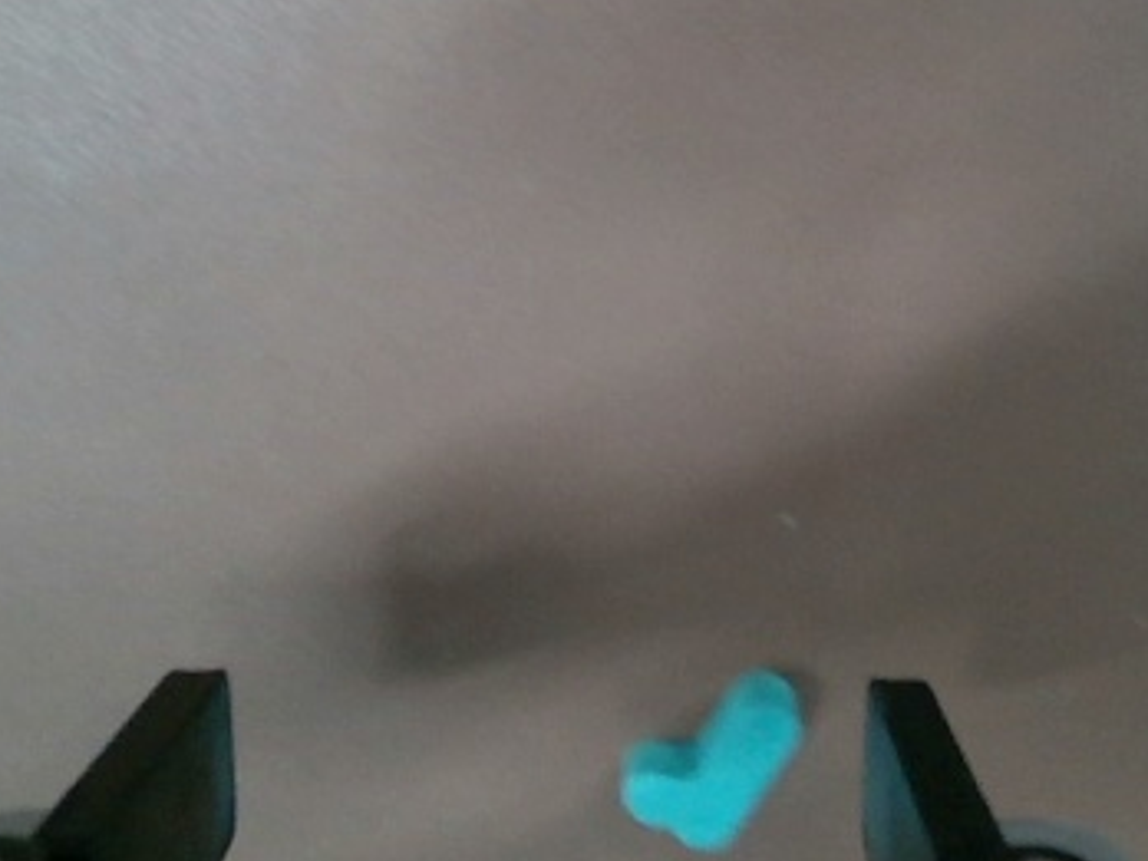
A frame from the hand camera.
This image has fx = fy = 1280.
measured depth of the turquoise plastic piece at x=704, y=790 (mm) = 170
